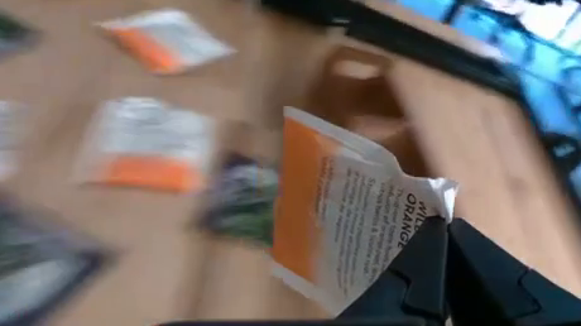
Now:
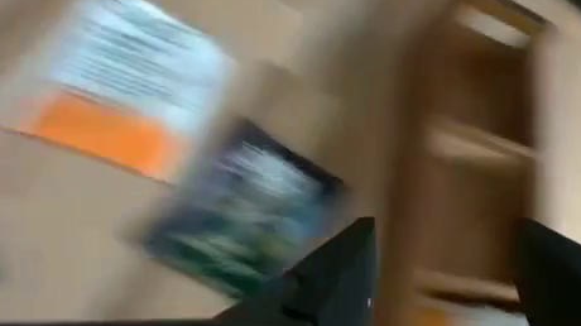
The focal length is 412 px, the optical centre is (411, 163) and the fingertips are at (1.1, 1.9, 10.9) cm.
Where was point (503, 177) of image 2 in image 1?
[401, 145]
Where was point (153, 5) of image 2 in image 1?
[147, 100]
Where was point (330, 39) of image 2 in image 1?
[262, 100]
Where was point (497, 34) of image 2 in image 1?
[361, 73]
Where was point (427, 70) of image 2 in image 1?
[329, 104]
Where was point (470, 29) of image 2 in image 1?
[344, 75]
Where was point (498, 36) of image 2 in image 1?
[362, 74]
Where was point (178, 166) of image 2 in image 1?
[200, 183]
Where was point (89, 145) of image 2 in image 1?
[144, 182]
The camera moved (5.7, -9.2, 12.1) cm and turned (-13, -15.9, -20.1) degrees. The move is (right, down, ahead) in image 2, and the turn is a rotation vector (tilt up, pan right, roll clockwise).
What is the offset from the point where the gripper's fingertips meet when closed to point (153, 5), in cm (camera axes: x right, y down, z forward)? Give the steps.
Match in image 1: (147, 100)
Lens distortion: small
With the camera's turn undone = (147, 100) rotated by (13, 15.9, 20.1) degrees = (322, -52)
Shift in x = 322 - 153 = 169 px
Pixels from centre = 322 - 411 = -89 px
Depth = (focal length * move right - pixels from centre * move ahead) / shift = (412 * 5.7 - (-89) * 12.1) / 169 = (2348.4 - (-1076.9)) / 169 = 3425.3 / 169 = 20.3 cm
Right of the camera: about -12.9 cm
Down from the camera: about -7.9 cm
Offset = (right, down, depth) - fingertips = (-12.9, -7.9, 20.3) - (1.1, 1.9, 10.9) = (-14.0, -9.8, 9.4) cm
Would the fingertips close on that exact spot? no
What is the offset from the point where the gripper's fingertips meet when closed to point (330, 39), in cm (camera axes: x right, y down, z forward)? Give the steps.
Match in image 1: (262, 100)
Lens distortion: small
With the camera's turn undone = (262, 100) rotated by (13, 15.9, 20.1) degrees = (422, -23)
Shift in x = 422 - 330 = 92 px
Pixels from centre = 422 - 411 = 11 px
Depth = (focal length * move right - pixels from centre * move ahead) / shift = (412 * 5.7 - 11 * 12.1) / 92 = (2348.4 - 133.1) / 92 = 2215.3 / 92 = 24.1 cm
Right of the camera = (x - centre x) * depth / focal length = (330 - 411) * 24.1 / 412 = -4.7 cm
Down from the camera = (y - centre y) * depth / focal length = (39 - 163) * 24.1 / 412 = -7.3 cm
Offset = (right, down, depth) - fingertips = (-4.7, -7.3, 24.1) - (1.1, 1.9, 10.9) = (-5.8, -9.2, 13.2) cm
Would the fingertips close on that exact spot? no
